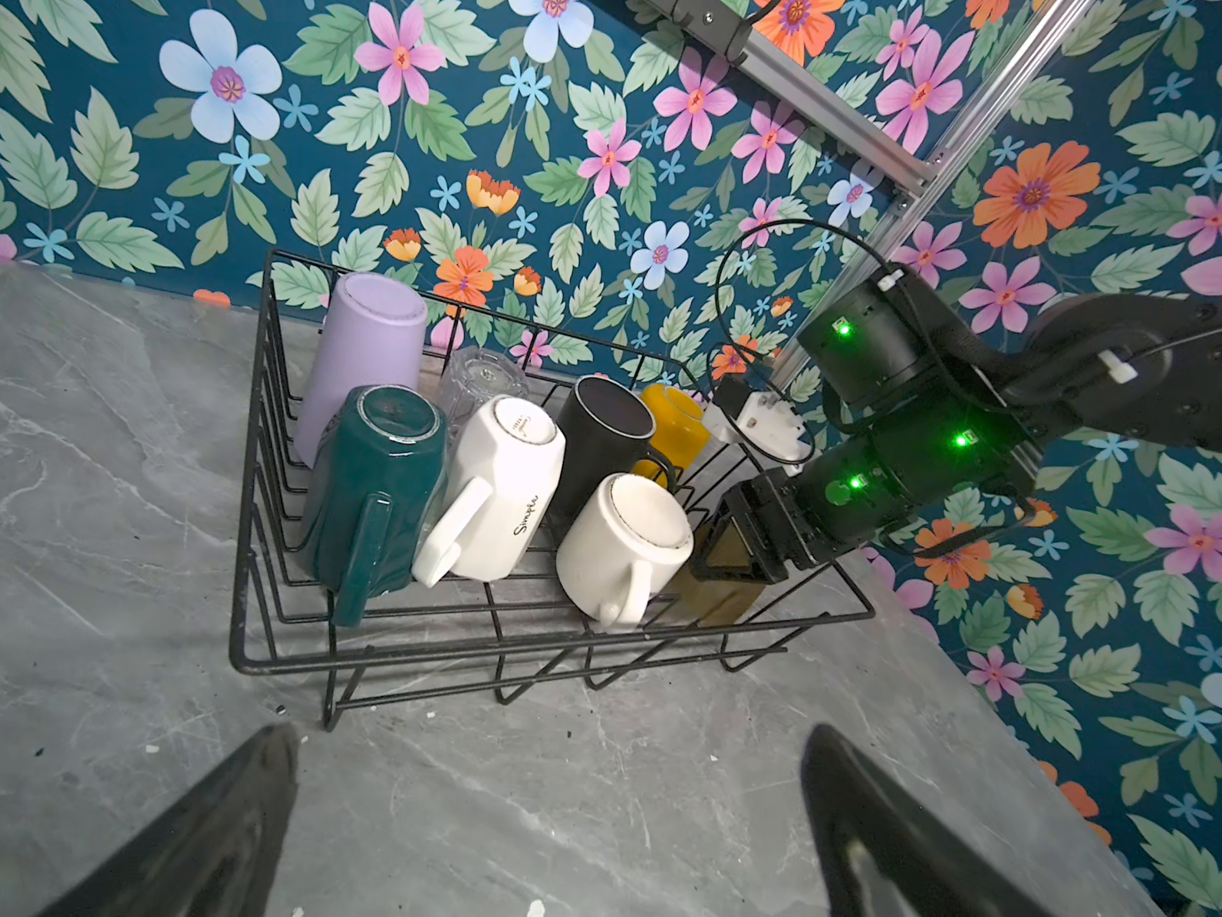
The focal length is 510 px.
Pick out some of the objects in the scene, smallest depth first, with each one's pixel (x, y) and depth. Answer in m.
1. dark teal mug: [378, 470]; 0.281 m
2. white mug: [505, 467]; 0.326 m
3. lavender cup: [374, 324]; 0.330 m
4. white mug: [631, 536]; 0.361 m
5. clear glass: [473, 376]; 0.403 m
6. black mug: [606, 429]; 0.418 m

